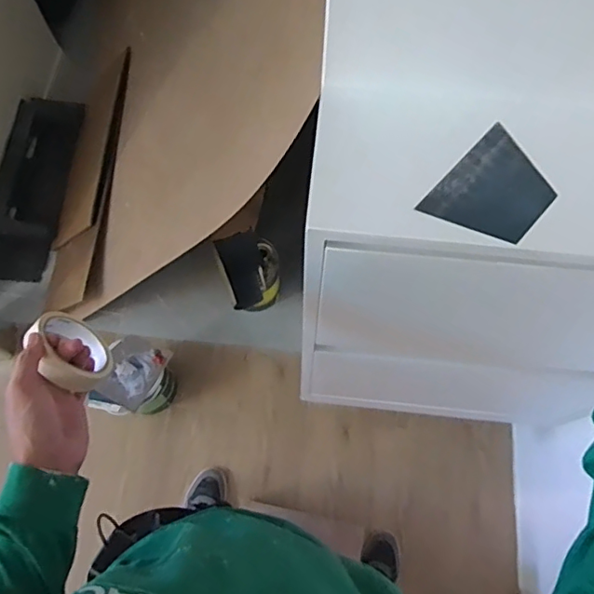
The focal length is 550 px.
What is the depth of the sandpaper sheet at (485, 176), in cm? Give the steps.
Edges: (500, 122), (415, 210)
Physical size ≈ 12.7 cm
Apparent size = √((500 − 415)² + (210 − 122)²) = 122 px
Distance from the camera = focal length × physical size ÷ apparent size = 550 × 12.7 ÷ 122 = 57.3 cm
